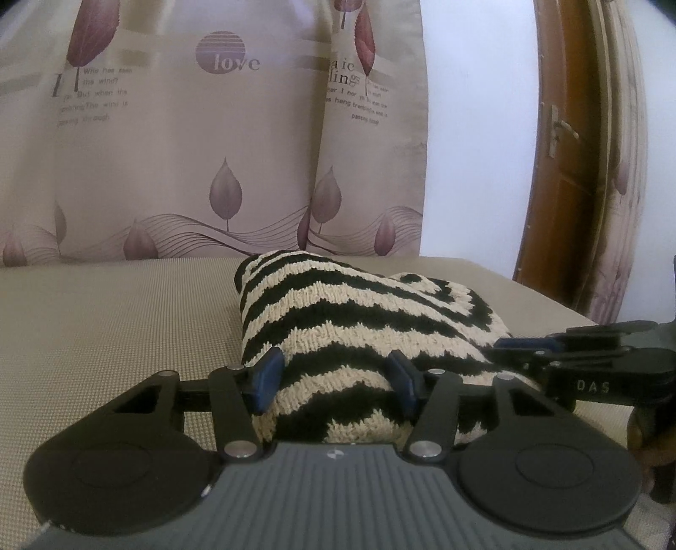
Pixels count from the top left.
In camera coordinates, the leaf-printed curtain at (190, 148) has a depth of 15.4 inches.
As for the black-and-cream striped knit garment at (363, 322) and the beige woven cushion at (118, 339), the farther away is the beige woven cushion.
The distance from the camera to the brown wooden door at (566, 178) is 32.7 inches.
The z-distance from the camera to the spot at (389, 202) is 22.1 inches.
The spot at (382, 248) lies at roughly 23.5 inches from the camera.
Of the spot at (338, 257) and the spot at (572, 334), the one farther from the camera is the spot at (338, 257).
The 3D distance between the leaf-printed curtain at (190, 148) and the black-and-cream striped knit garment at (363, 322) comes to 15.1 inches.
